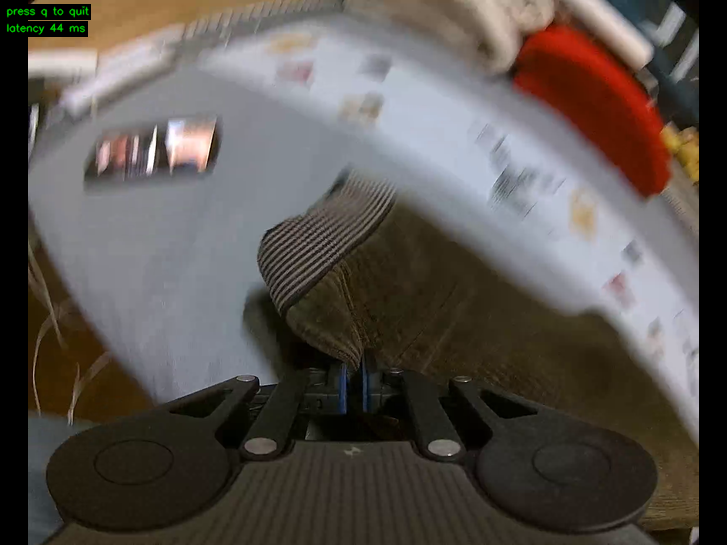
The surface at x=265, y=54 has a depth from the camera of 16.1 inches.
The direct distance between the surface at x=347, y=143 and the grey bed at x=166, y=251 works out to 8.9 inches.
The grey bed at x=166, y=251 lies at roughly 8.8 inches from the camera.
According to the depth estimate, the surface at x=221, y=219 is 9.9 inches from the camera.
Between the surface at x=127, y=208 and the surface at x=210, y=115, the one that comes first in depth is the surface at x=127, y=208.
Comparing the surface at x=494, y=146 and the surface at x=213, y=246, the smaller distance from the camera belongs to the surface at x=213, y=246.
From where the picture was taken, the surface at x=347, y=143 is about 13.2 inches away.
